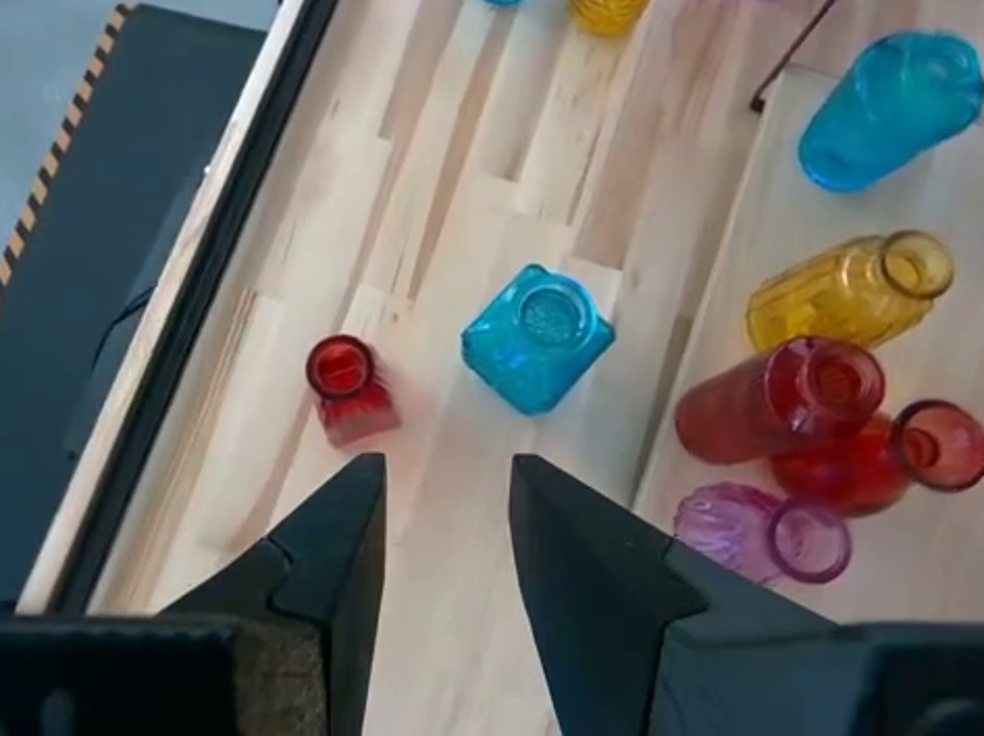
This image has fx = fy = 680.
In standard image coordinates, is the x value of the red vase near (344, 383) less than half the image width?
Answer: yes
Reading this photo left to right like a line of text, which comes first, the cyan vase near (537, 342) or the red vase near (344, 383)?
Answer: the red vase
